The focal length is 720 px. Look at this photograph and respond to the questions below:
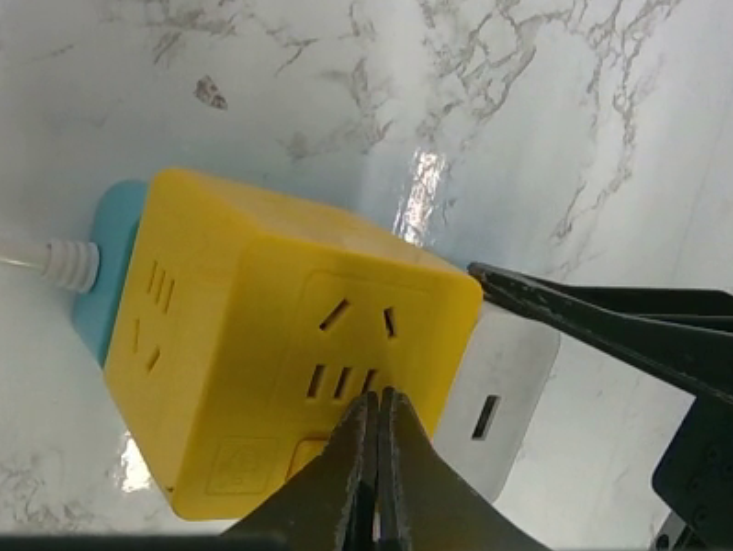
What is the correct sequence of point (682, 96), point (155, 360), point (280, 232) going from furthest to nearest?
point (682, 96) → point (155, 360) → point (280, 232)

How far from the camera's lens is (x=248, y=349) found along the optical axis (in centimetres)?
12.9

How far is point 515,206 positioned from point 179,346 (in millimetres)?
174

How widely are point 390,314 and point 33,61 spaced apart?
11.3 cm

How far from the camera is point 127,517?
0.757ft

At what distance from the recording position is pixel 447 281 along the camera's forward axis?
152 millimetres

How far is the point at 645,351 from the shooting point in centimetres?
15.9

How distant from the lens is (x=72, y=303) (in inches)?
8.02

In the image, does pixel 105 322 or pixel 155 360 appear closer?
pixel 155 360

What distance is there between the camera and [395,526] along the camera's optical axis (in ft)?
0.259

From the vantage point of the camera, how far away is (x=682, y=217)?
0.334m

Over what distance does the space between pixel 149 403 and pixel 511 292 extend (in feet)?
0.291

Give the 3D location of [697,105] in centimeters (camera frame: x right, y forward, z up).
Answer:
(14.6, 31.7, 7.5)

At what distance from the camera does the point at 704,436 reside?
0.640ft

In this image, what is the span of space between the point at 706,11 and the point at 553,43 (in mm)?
87

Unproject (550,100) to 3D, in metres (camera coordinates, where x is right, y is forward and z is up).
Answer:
(0.069, 0.273, 0.066)

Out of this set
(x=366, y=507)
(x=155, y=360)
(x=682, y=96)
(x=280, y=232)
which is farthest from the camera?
(x=682, y=96)

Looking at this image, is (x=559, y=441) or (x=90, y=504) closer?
(x=90, y=504)

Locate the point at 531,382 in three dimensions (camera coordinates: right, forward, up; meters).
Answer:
(0.043, 0.187, -0.028)

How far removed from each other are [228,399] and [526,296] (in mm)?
81

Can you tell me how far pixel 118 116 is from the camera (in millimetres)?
197

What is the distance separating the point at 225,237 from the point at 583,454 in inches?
10.64

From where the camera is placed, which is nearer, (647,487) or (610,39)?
(610,39)
